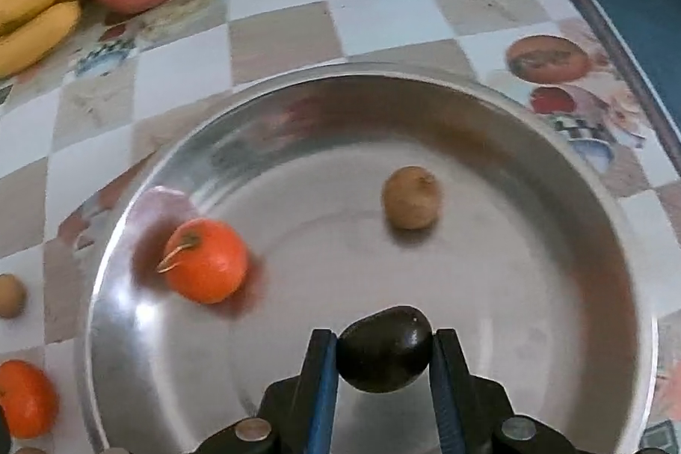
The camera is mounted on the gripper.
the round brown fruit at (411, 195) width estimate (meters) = 0.026
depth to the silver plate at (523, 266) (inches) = 7.7
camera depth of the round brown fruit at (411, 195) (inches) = 7.6
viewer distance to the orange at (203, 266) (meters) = 0.178
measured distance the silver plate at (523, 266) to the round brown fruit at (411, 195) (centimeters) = 5.9
